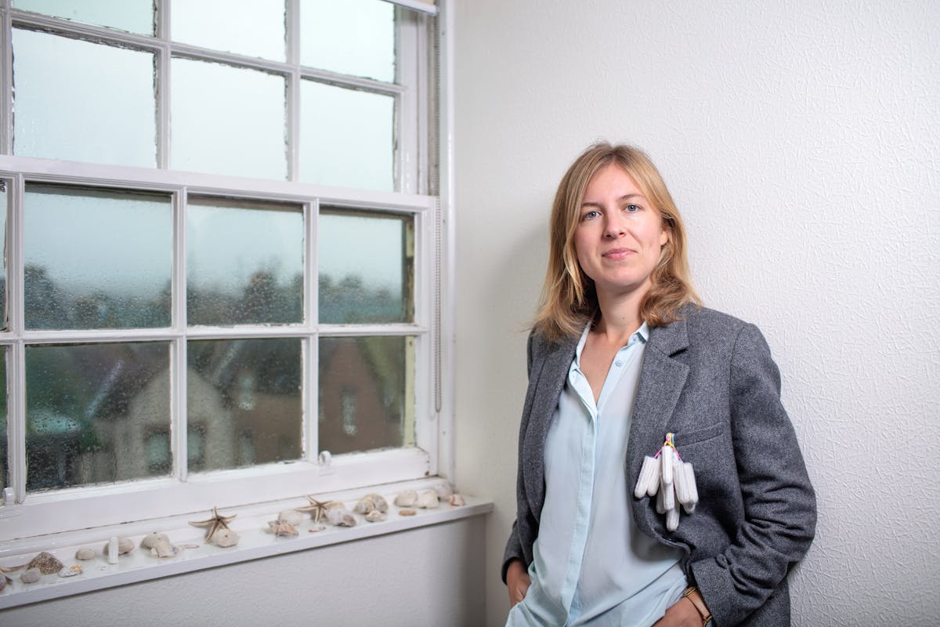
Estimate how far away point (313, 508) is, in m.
1.771
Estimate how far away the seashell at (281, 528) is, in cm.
165.7
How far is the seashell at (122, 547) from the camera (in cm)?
153.0
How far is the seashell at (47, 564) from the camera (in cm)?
142.2
